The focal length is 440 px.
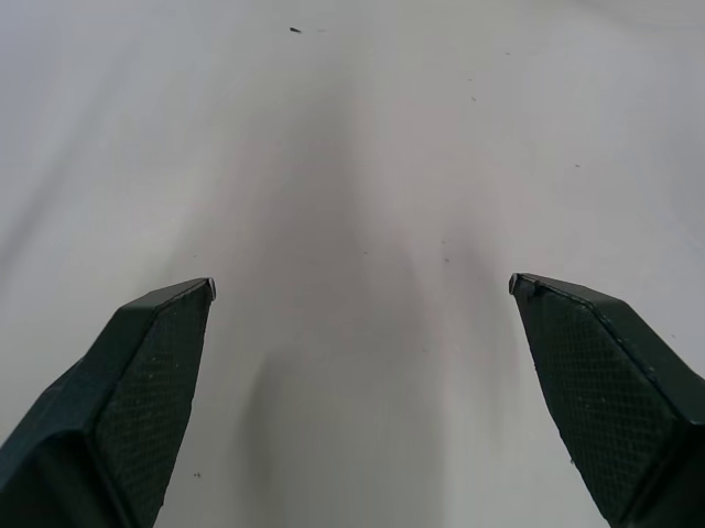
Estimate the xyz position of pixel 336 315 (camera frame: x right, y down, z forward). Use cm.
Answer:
(-0.3, 1.5, 12.4)

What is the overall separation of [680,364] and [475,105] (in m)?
0.139

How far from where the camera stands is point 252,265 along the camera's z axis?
12.9cm

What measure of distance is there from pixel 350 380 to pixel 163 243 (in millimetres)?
69

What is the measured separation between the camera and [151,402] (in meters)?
0.069

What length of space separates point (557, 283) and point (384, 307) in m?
0.050

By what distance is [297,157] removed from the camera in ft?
0.508

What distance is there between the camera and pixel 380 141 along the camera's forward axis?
0.162 metres

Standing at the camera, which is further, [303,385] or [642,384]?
[303,385]

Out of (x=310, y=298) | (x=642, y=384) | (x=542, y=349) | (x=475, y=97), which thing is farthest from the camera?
(x=475, y=97)

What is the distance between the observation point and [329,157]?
0.512 feet

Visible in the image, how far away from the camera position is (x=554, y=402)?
84 millimetres

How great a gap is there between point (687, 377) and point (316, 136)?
0.133 meters

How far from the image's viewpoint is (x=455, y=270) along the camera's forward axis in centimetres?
13.5

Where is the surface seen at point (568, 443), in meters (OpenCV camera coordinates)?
(0.040, 0.033, 0.078)

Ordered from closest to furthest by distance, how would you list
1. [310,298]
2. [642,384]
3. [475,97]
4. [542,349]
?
[642,384]
[542,349]
[310,298]
[475,97]

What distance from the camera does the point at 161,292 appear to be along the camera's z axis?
88 millimetres

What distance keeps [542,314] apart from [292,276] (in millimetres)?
69

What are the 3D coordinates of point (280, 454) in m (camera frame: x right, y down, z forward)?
(-0.016, 0.045, 0.102)

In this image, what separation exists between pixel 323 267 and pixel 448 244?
41mm

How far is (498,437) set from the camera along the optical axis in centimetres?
11.0

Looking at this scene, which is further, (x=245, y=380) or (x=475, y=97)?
(x=475, y=97)

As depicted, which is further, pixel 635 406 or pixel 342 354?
pixel 342 354
